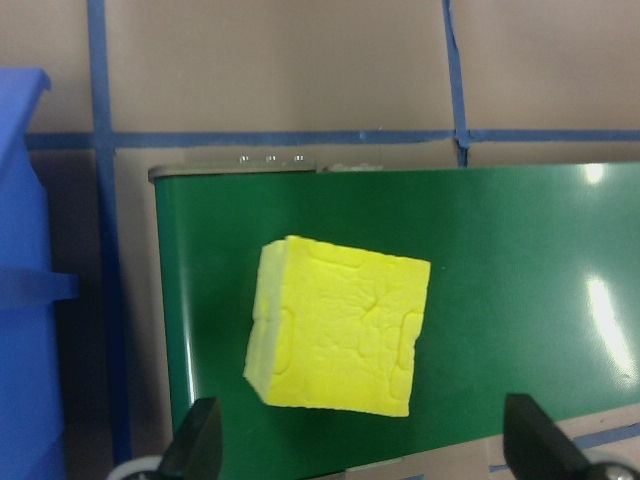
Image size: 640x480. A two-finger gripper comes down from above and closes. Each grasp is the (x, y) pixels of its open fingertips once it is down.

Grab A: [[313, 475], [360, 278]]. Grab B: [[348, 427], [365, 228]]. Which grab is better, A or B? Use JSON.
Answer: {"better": "B", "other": "finger_hits_object"}

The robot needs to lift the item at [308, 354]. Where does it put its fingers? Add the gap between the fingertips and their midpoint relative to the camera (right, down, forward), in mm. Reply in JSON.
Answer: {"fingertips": [[308, 417], [363, 232]], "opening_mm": 86, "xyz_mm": [6, 37, 209]}

